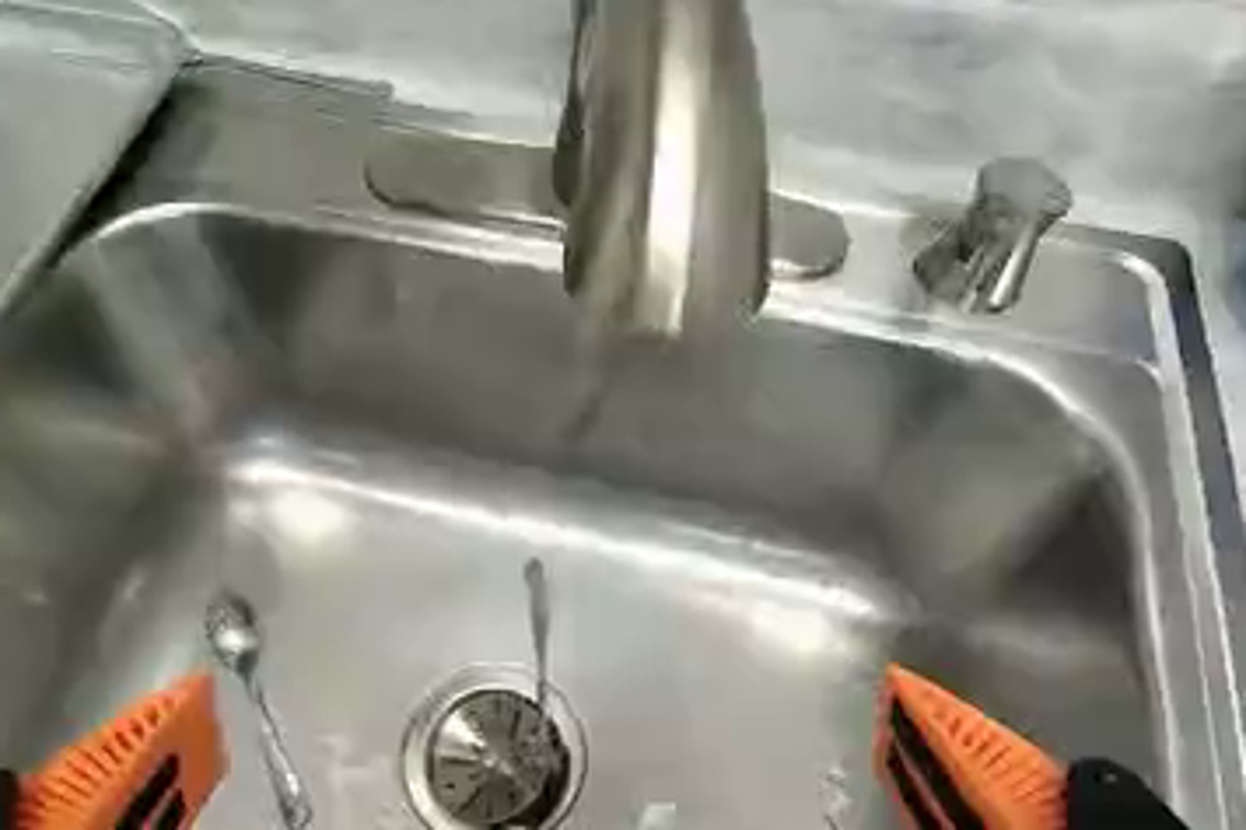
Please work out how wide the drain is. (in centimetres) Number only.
11.3

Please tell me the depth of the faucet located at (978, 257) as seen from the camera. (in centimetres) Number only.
40.3

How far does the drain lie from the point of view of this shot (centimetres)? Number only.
52.4

